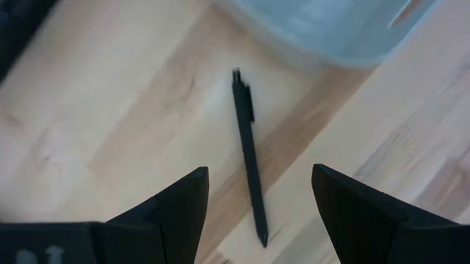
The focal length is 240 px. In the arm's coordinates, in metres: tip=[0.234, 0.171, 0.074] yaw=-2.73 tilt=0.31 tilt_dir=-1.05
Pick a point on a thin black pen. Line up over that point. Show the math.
Thin black pen: at (248, 147)
Where the gripper would land: (254, 154)
Gap right in the image ≈ -0.004 m
Gap up in the image ≈ 0.006 m
Image right, in the arm's axes = (cos(yaw), sin(yaw)) = (cos(-2.73), sin(-2.73)) = (-0.916, -0.400)
Image up, in the arm's axes = (-sin(yaw), cos(yaw)) = (0.400, -0.916)
Move = gap right × image right + gap up × image up = -0.004 × (-0.916, -0.400) + 0.006 × (0.400, -0.916) = (0.006, -0.004) m
Goal = tip + move = (0.234, 0.171) + (0.006, -0.004) = (0.240, 0.167) m
Length of the move = √(0.006² + (-0.004)²) = 0.007 m
Lined up to begin with (within 0.02 m)? 0.007 < 0.02, so yes
